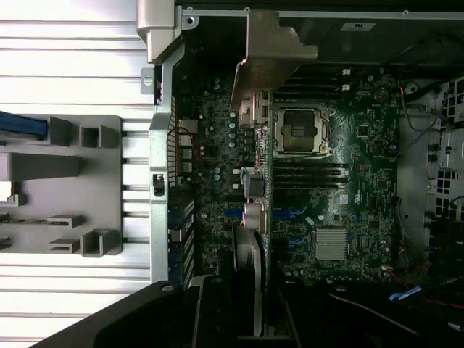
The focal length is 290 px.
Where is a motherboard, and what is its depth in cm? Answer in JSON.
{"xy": [332, 208], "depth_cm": 40.4}
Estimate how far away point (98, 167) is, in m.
0.419
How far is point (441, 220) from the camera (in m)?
0.344
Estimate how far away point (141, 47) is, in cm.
41.2
